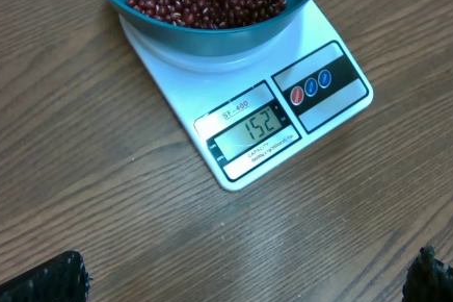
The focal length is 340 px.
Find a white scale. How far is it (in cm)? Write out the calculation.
Position in the image: (259, 100)
Endpoints: (173, 108), (322, 13)
Apparent size = √((322 − 173)² + (108 − 13)²) = 177 px
True size ≈ 15.0 cm
Distance = focal length × true size ÷ apparent size = 340 × 15.0 ÷ 177 = 28.8 cm
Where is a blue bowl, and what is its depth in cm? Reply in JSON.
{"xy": [200, 42], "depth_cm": 20.3}
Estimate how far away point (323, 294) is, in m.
0.259
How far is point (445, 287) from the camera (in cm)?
8.0
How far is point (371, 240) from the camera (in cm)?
27.3
